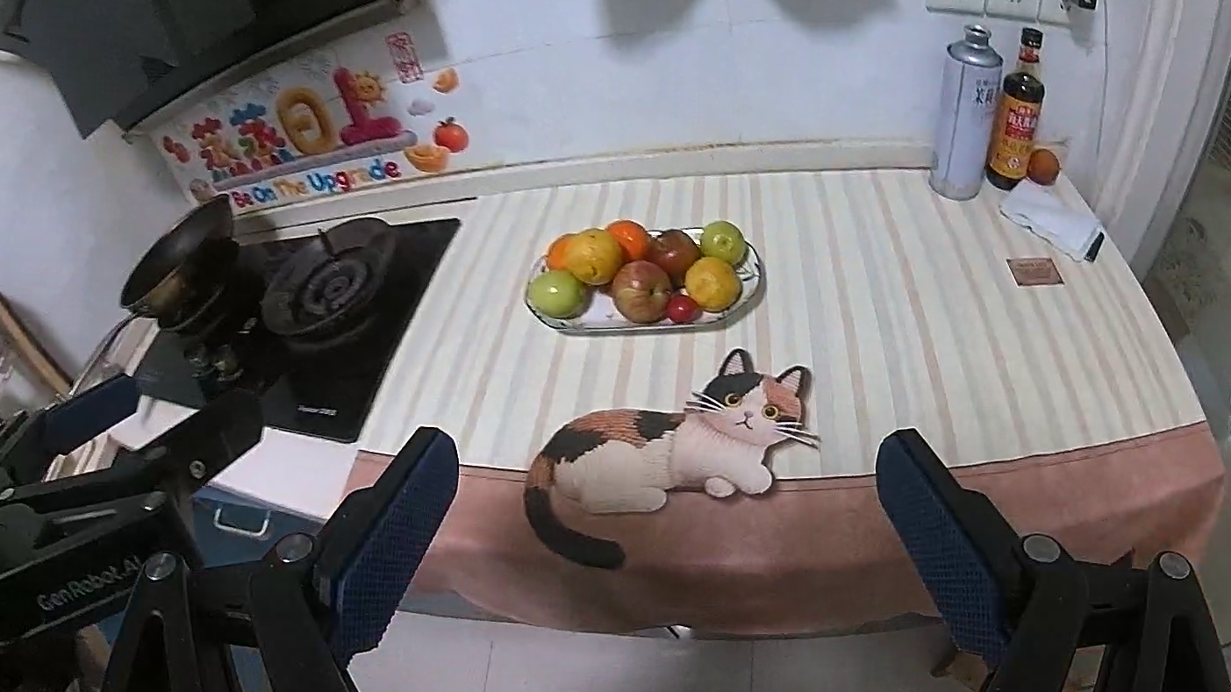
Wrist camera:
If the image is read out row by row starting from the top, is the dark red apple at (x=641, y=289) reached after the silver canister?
Yes.
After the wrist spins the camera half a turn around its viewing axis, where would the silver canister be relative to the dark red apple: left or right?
Left.
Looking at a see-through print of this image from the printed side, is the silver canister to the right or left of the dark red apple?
Right.
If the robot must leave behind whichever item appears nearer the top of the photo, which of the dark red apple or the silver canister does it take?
The dark red apple.
